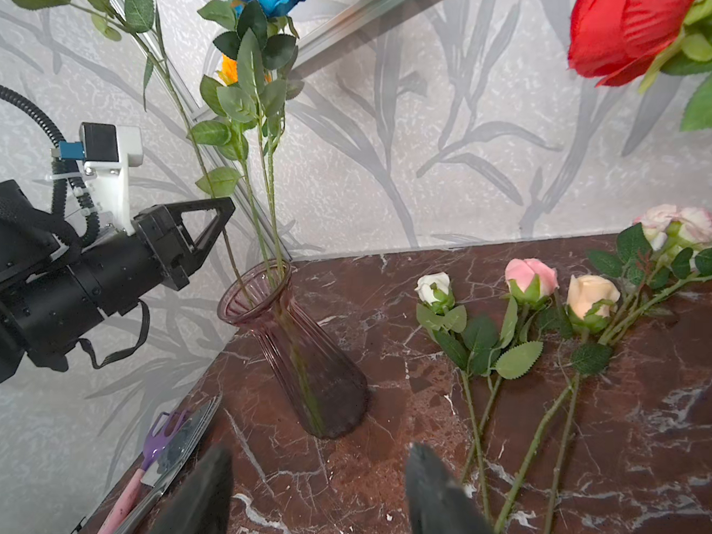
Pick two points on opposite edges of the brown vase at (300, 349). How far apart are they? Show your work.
Real span ≈ 22.6 cm
Edge pixels: (243, 275), (357, 424)
Span in the image = √((357 - 243)² + (424 - 275)²) = 188 px
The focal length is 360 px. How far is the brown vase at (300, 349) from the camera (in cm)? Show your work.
Depth = focal length × real span / span in the image = 360 × 22.6 / 188 = 43.3 cm
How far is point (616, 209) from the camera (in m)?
0.51
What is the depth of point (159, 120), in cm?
80.6
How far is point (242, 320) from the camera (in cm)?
38.6
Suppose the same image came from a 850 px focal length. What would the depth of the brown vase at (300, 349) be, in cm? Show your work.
Depth = focal length × real span / span in the image = 850 × 22.6 / 188 = 102.2 cm
